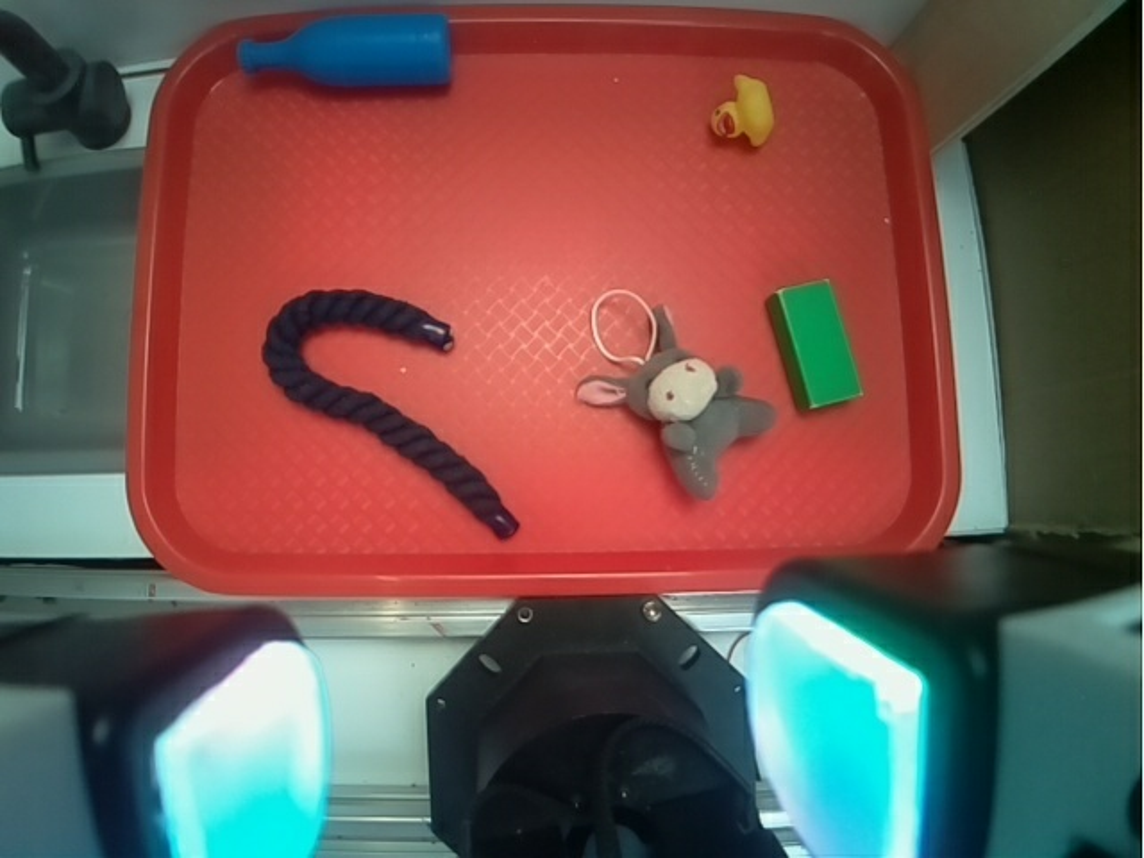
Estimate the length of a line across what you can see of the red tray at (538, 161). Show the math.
True size ≈ 40.9 cm
Edges: (137, 306), (945, 295)
Size in the image = sqrt((945 - 137)^2 + (306 - 295)^2) = 808 px
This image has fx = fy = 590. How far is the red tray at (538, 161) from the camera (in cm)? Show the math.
Depth = focal length * true size / size in the image = 590 * 40.9 / 808 = 29.9 cm
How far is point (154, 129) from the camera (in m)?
0.29
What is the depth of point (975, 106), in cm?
26.3
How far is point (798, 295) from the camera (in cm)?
28.6
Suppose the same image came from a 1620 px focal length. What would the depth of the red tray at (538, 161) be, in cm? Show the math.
Depth = focal length * true size / size in the image = 1620 * 40.9 / 808 = 82.0 cm
